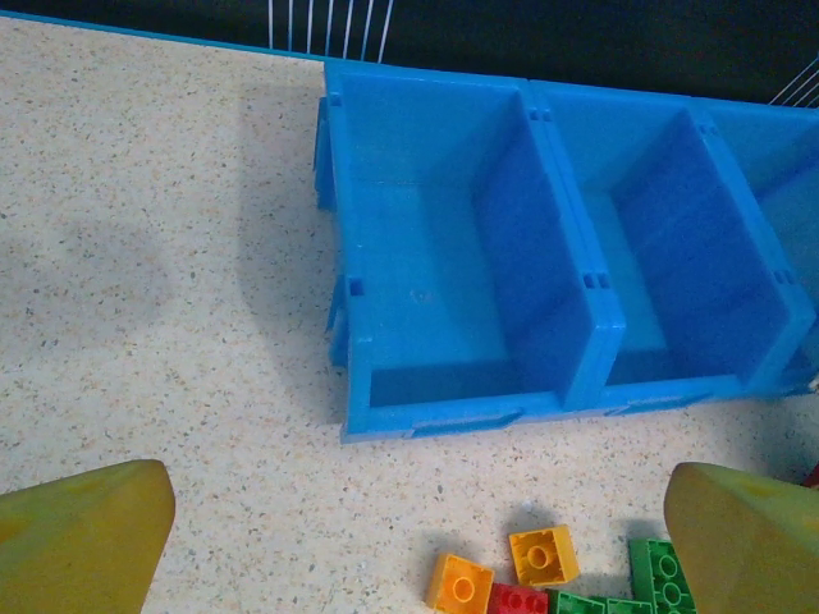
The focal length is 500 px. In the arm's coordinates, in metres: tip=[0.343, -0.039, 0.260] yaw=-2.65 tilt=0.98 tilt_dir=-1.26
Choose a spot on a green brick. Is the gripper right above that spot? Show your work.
Green brick: pixel (658, 581)
Spot straight below the gripper: (314, 544)
Error right in the picture: about 0.224 m
Error up in the picture: about -0.020 m
Picture right, in the arm's axes = (cos(yaw), sin(yaw)) = (cos(-2.65), sin(-2.65)) = (-0.882, -0.472)
Picture up, in the arm's axes = (-sin(yaw), cos(yaw)) = (0.472, -0.882)
Move = error right * picture right + error up * picture up = 0.224 * (-0.882, -0.472) + (-0.020) * (0.472, -0.882) = (-0.207, -0.088) m
Target = tip + move = (0.343, -0.039) + (-0.207, -0.088) = (0.136, -0.127) m
Length of the move = sqrt((-0.207)^2 + (-0.088)^2) = 0.225 m
Lined up (within 0.02 m)? 0.225 >= 0.02, so no
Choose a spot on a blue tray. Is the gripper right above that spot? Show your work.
Blue tray: pixel (561, 252)
Spot straight below the gripper: (314, 544)
Error right in the picture: about 0.131 m
Error up in the picture: about 0.166 m
Picture right, in the arm's axes = (cos(yaw), sin(yaw)) = (cos(-2.65), sin(-2.65)) = (-0.882, -0.472)
Picture up, in the arm's axes = (-sin(yaw), cos(yaw)) = (0.472, -0.882)
Move = error right * picture right + error up * picture up = 0.131 * (-0.882, -0.472) + 0.166 * (0.472, -0.882) = (-0.037, -0.208) m
Target = tip + move = (0.343, -0.039) + (-0.037, -0.208) = (0.306, -0.247) m
Length of the move = sqrt((-0.037)^2 + (-0.208)^2) = 0.211 m
Lined up (within 0.02 m)? 0.211 >= 0.02, so no
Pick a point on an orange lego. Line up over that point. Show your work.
Orange lego: pixel (544, 557)
Spot straight below the gripper: (314, 544)
Error right in the picture: about 0.147 m
Error up in the picture: about -0.006 m
Picture right, in the arm's axes = (cos(yaw), sin(yaw)) = (cos(-2.65), sin(-2.65)) = (-0.882, -0.472)
Picture up, in the arm's axes = (-sin(yaw), cos(yaw)) = (0.472, -0.882)
Move = error right * picture right + error up * picture up = 0.147 * (-0.882, -0.472) + (-0.006) * (0.472, -0.882) = (-0.132, -0.064) m
Target = tip + move = (0.343, -0.039) + (-0.132, -0.064) = (0.211, -0.103) m
Length of the move = sqrt((-0.132)^2 + (-0.064)^2) = 0.147 m
Lined up before the move (within 0.02 m)? 0.147 >= 0.02, so no
